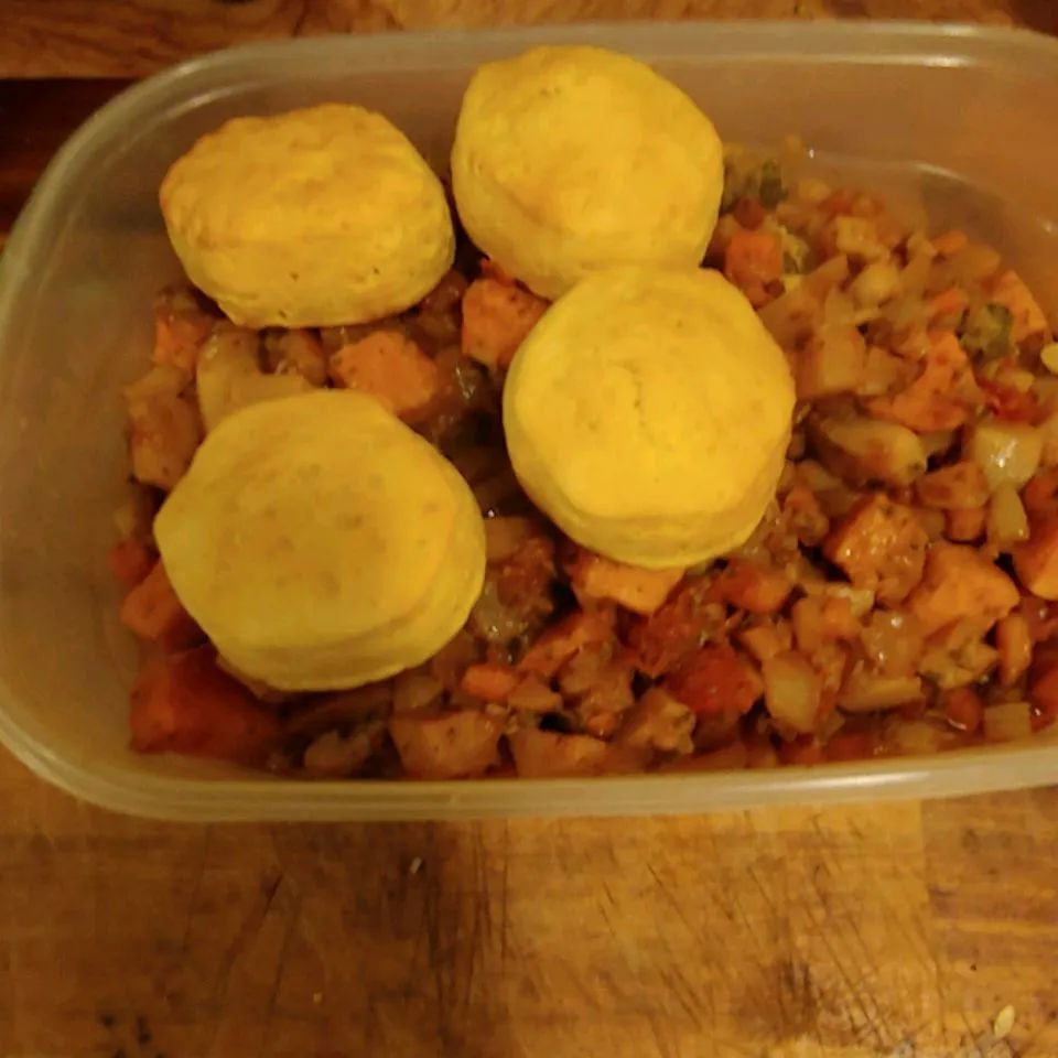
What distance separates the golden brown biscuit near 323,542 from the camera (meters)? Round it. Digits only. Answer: 0.32
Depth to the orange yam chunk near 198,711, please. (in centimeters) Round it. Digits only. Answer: 35
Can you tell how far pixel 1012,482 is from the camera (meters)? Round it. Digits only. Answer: 0.38
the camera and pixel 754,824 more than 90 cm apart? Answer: nope
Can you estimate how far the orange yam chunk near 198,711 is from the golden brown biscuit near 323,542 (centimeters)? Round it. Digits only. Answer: 5
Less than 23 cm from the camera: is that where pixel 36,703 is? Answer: nope
